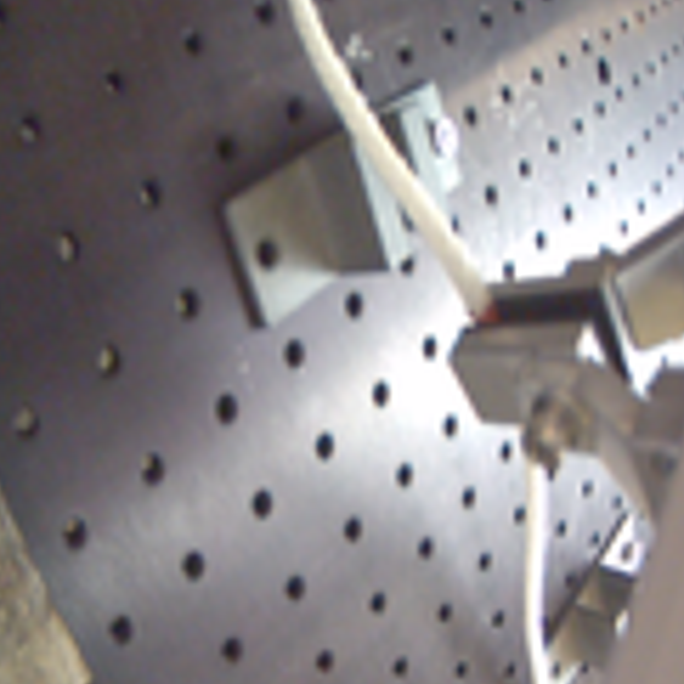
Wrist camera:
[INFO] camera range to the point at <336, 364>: 184 millimetres
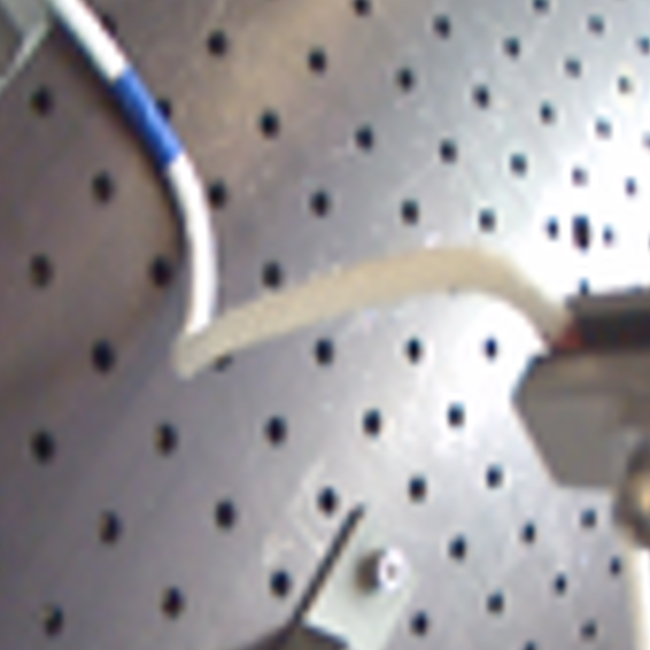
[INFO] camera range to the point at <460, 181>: 283 millimetres
